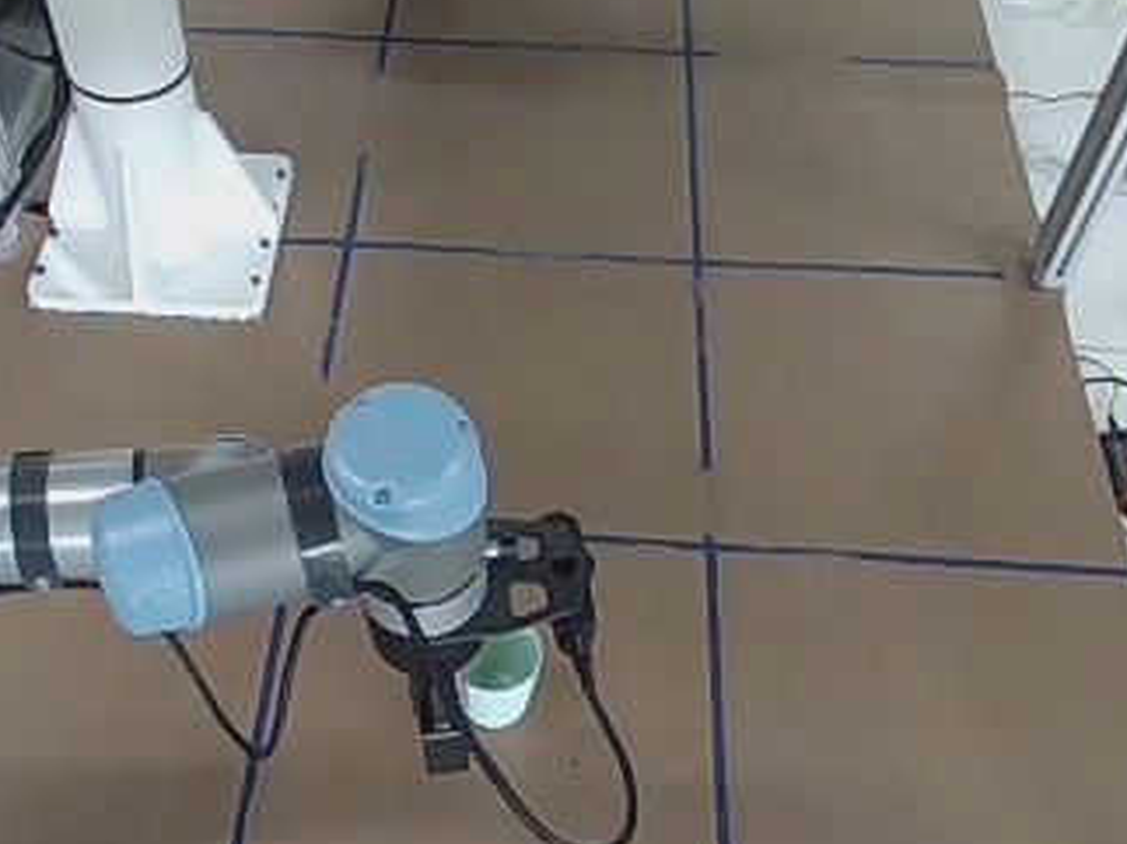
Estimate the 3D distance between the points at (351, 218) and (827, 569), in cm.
69.0
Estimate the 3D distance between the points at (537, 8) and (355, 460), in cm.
137.2
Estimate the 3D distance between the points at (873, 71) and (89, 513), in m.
1.358
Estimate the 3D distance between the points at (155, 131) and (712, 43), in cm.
79.6
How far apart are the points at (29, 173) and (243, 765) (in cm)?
73.7
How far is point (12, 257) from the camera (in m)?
1.456
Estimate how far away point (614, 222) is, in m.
1.506
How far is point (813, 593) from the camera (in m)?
1.212
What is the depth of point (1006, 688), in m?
1.151
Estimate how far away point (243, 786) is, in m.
1.093
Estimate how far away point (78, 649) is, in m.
1.172
